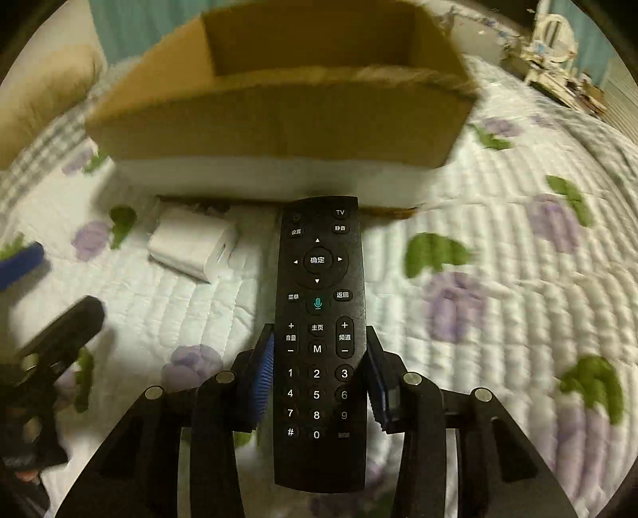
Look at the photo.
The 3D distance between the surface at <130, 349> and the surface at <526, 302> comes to 245 mm.
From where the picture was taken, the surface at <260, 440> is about 107 mm away.
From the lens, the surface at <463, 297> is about 123 mm away.
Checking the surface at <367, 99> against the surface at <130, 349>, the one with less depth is the surface at <367, 99>.
